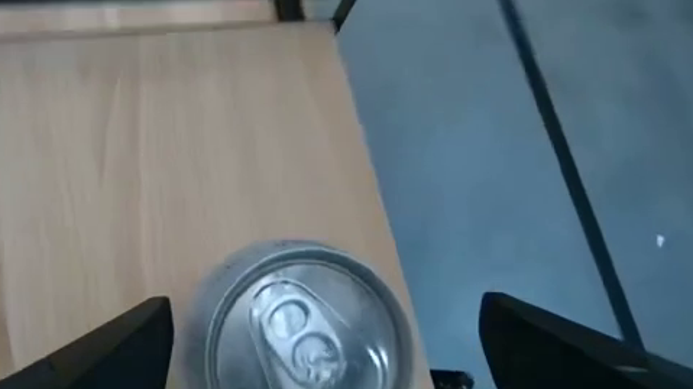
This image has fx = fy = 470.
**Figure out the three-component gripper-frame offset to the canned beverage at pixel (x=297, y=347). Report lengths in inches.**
0.3 to the left, 0.3 down and 0.1 forward

